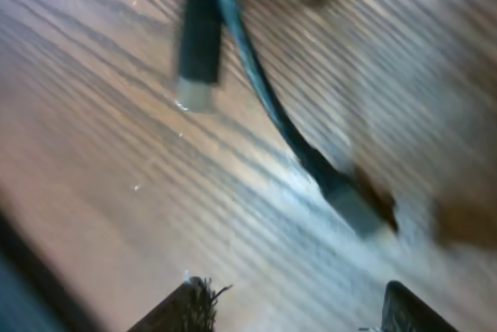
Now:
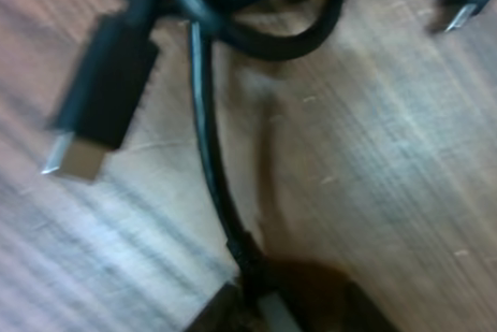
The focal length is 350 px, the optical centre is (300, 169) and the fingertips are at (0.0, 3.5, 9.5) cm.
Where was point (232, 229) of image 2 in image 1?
[299, 146]
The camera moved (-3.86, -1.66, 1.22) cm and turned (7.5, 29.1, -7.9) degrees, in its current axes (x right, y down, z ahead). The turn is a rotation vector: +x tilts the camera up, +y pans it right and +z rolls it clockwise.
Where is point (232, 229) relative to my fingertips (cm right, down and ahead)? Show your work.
Same point in image 1: (299, 146)
Lens distortion: small
Corrected for the turn = (299, 146) rotated by (-7.5, -29.1, 7.9) degrees = (105, 179)
Disparity in x = 105 - 232 = -127 px
Pixels from centre = 105 - 300 = -195 px
Depth = (focal length * move right - pixels from centre * move ahead) / disparity = (350 * (-3.86) - (-195) * 1.22) / (-127) = (-1351 - (-237.9)) / (-127) = -1113.1 / (-127) = 8.8 cm
Right of the camera = (x - centre x) * depth / focal length = (232 - 300) * 8.8 / 350 = -1.7 cm
Down from the camera = (y - centre y) * depth / focal length = (229 - 169) * 8.8 / 350 = 1.5 cm
Offset = (right, down, depth) - fingertips = (-1.7, 1.5, 8.8) - (0.0, 3.5, 9.5) = (-1.7, -2.0, -0.7) cm
Is that point where the fingertips would close? no
